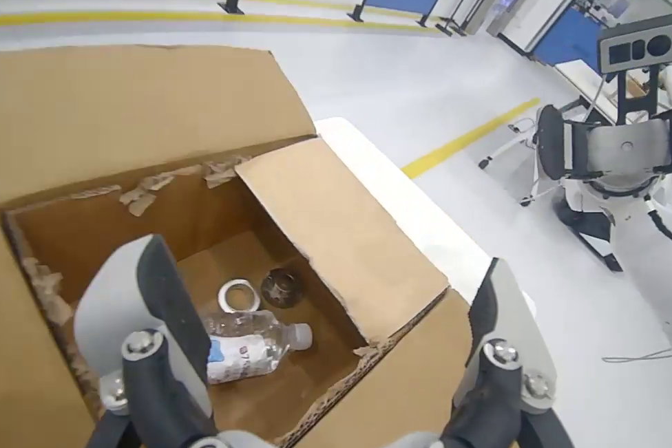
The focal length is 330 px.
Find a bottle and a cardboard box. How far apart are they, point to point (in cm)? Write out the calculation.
Bottle: at (248, 344), depth ≈ 33.2 cm
Cardboard box: at (101, 147), depth ≈ 25.0 cm
Gap across the image ≈ 20.2 cm
Depth gap = 33.2 - 25.0 = 8.2 cm
Distance = √(gap across the image² + depth gap²) = √(20.2² + 8.2²) = 21.8 cm
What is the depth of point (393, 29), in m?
3.461
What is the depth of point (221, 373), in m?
0.307
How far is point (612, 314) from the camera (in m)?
1.977
